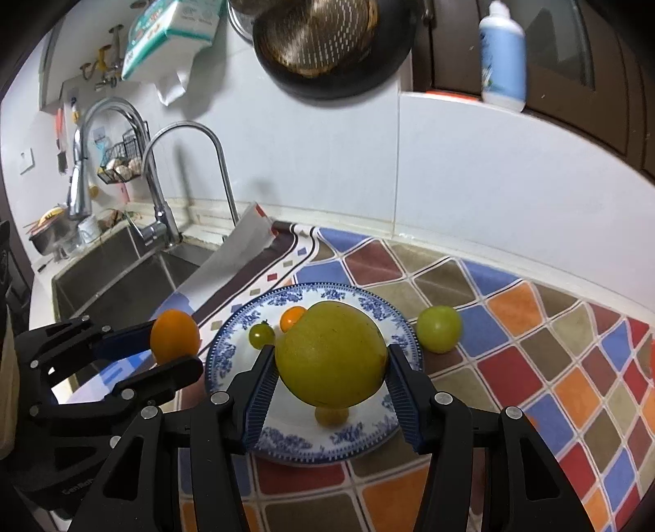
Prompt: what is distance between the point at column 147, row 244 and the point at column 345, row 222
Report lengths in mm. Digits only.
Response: 438

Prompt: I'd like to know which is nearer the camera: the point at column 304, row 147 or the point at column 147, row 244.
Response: point at column 304, row 147

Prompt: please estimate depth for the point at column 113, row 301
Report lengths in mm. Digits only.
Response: 370

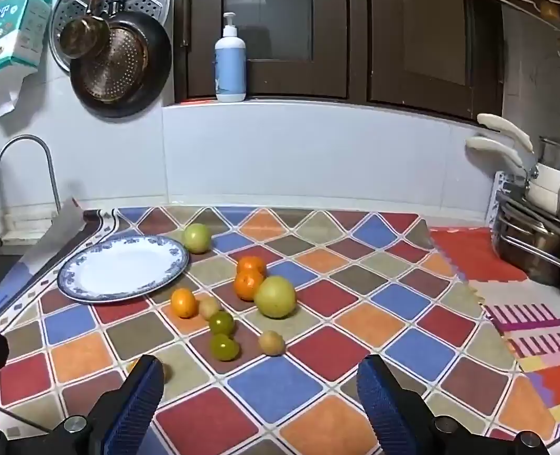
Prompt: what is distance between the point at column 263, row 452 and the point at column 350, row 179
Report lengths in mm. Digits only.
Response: 528

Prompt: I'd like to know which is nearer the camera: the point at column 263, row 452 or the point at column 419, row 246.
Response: point at column 263, row 452

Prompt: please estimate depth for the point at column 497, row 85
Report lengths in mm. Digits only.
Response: 600

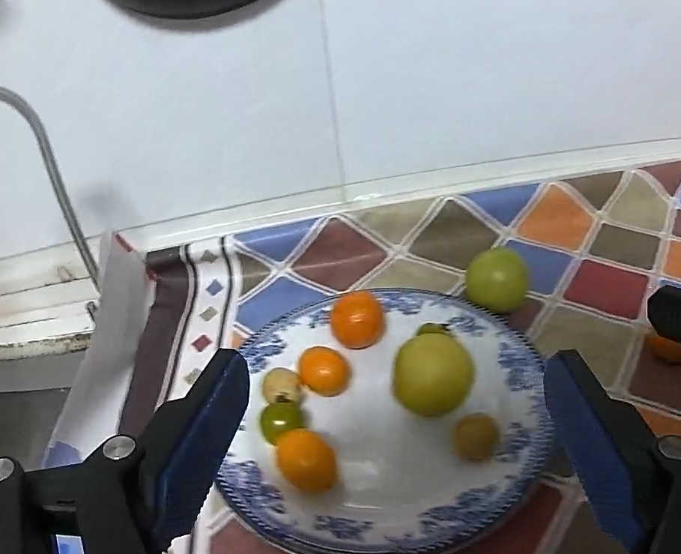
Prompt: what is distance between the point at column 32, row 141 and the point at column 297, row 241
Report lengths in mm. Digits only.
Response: 282

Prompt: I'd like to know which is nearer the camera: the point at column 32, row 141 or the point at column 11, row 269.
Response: point at column 32, row 141

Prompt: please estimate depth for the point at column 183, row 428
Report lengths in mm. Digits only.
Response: 86

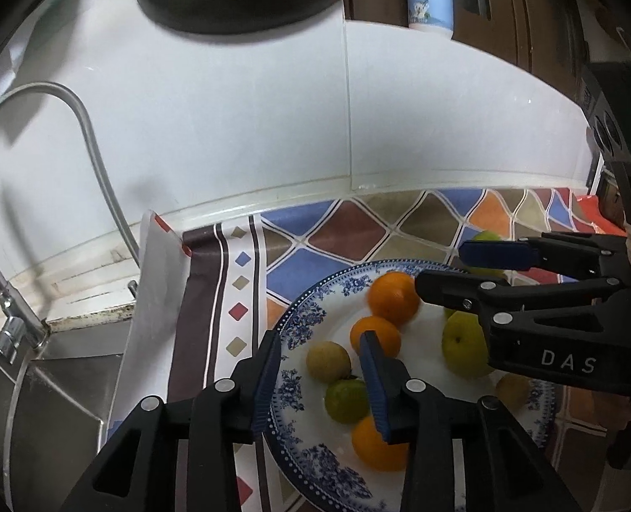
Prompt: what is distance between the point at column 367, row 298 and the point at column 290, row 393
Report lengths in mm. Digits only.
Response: 100

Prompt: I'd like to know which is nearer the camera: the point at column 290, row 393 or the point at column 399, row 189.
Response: point at column 290, row 393

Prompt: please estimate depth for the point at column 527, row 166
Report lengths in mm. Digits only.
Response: 324

